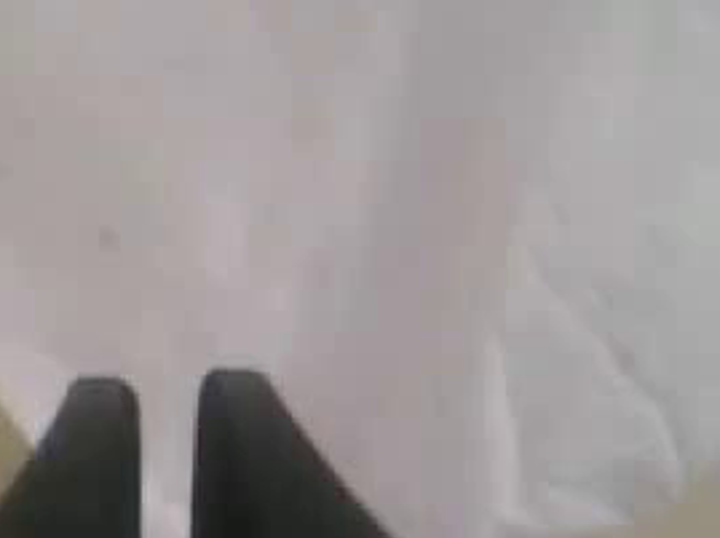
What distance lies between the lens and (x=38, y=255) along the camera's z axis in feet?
0.794

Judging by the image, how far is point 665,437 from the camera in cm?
25.4

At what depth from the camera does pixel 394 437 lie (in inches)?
9.89

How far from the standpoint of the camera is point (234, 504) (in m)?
0.104

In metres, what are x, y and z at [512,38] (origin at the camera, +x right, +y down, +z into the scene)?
(0.027, -0.042, 0.245)

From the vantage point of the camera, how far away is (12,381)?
24.3cm

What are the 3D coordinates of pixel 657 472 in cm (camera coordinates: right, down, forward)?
(5.4, 3.7, 25.7)

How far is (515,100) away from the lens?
24.6 cm

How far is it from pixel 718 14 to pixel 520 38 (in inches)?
1.30

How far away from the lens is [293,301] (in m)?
0.247

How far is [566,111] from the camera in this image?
0.247 m

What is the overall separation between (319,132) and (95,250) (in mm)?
47

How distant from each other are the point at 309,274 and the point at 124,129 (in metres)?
0.044

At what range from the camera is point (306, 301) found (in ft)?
0.810

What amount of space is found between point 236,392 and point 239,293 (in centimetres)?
12.5

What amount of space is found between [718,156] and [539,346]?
1.79 inches

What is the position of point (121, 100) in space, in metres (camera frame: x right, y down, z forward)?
(-0.044, -0.031, 0.240)
